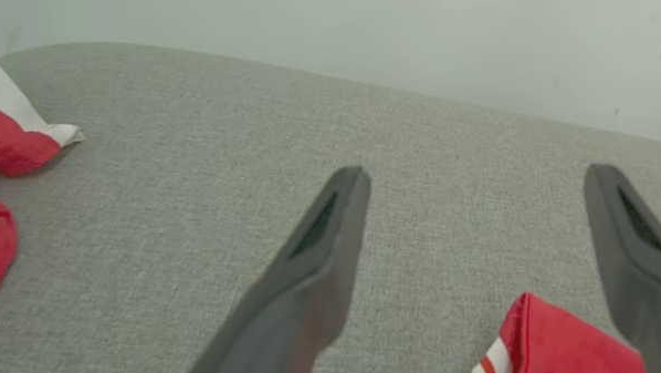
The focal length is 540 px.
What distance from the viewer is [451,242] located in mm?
258

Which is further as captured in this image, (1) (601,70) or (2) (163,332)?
(1) (601,70)

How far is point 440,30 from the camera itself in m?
0.625

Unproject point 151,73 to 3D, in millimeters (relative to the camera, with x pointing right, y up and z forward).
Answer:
(-116, 75, 387)

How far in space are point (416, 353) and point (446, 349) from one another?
0.012 m

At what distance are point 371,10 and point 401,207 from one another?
1.343 ft

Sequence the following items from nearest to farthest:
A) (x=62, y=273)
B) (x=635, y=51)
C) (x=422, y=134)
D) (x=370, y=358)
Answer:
(x=370, y=358), (x=62, y=273), (x=422, y=134), (x=635, y=51)

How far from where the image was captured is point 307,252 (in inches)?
3.48

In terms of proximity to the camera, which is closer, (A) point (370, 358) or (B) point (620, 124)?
(A) point (370, 358)

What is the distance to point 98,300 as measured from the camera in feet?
0.745

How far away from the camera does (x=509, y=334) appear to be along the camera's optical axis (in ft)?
0.626

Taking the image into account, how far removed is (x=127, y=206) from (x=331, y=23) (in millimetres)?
433

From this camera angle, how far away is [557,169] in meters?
0.322

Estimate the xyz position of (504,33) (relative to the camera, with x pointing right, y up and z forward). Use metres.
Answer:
(0.202, 0.180, 0.614)

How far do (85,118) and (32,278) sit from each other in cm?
12.0

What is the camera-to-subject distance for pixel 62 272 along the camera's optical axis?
238 mm

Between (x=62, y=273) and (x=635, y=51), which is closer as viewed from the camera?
(x=62, y=273)

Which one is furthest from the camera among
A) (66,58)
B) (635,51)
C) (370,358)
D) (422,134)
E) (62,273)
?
(635,51)

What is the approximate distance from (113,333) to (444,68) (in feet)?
1.716

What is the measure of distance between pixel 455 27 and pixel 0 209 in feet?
1.614

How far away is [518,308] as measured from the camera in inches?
7.63

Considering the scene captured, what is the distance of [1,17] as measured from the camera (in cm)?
71.5

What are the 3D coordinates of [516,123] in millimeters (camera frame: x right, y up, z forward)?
(134, 44, 384)
